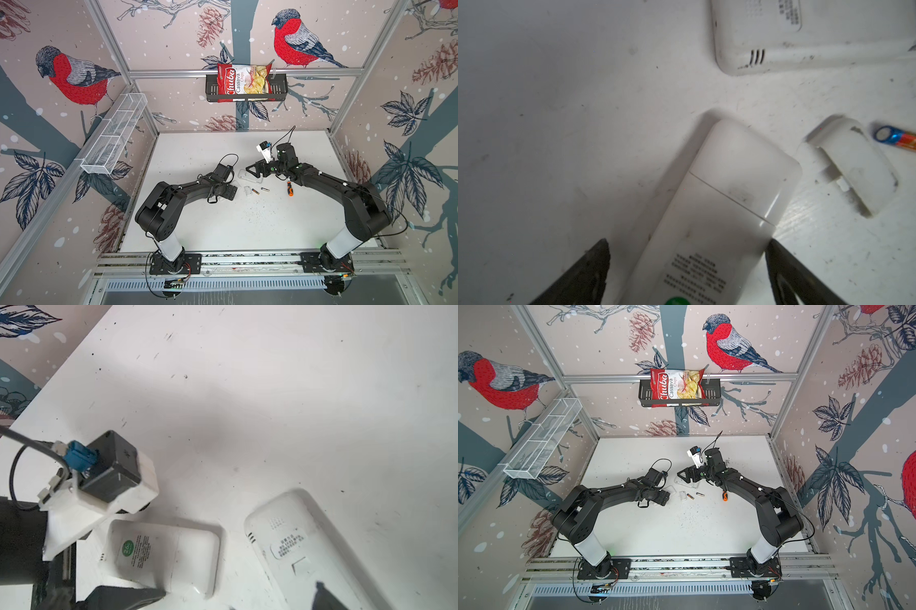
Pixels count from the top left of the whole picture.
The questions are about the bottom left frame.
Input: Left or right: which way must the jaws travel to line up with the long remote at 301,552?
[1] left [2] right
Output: 2
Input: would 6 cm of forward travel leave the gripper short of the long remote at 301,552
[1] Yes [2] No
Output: 1
